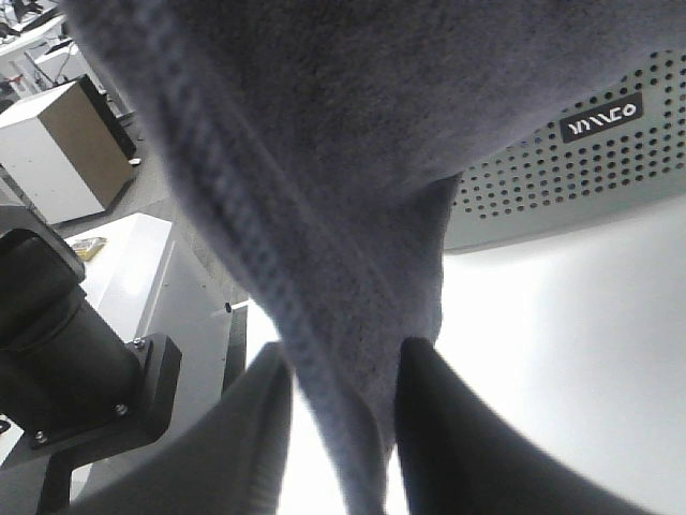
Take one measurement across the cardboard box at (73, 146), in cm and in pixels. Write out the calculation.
Physical span ≈ 61.8 cm
Edges: (20, 185), (115, 118)
Span in the image = √((115 - 20)² + (185 - 118)²) = 116 px
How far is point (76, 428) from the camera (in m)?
0.406
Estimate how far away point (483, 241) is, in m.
0.467
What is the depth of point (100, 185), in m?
2.594
